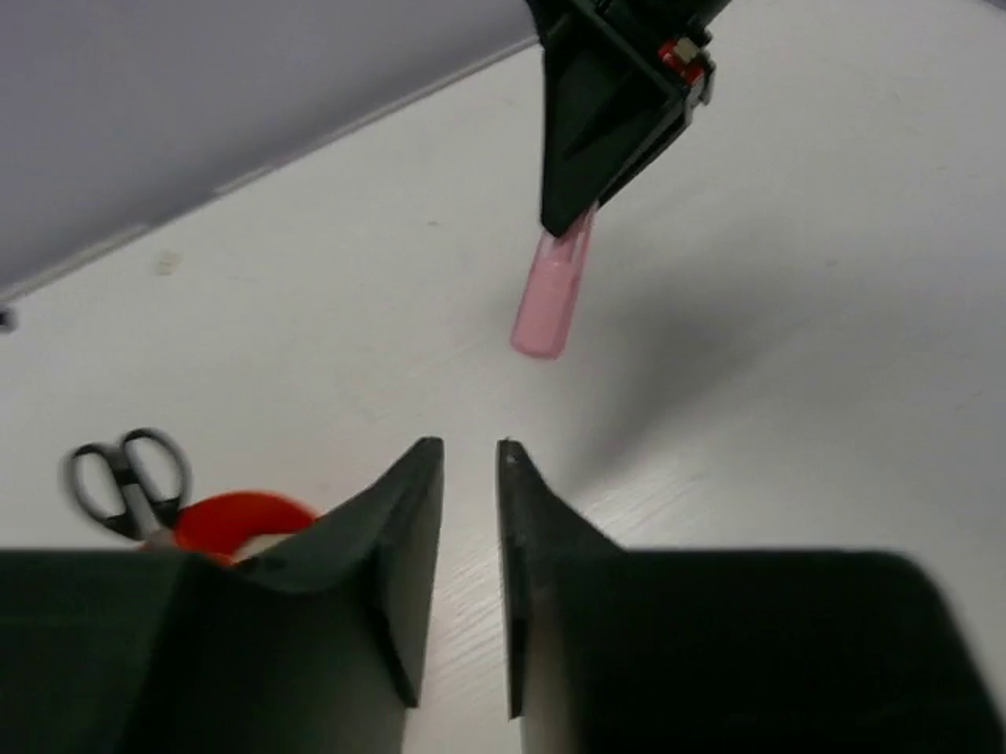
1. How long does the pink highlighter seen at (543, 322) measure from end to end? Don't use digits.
six centimetres
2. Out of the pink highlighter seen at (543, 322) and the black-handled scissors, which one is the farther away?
the black-handled scissors
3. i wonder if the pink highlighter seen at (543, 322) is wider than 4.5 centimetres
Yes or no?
no
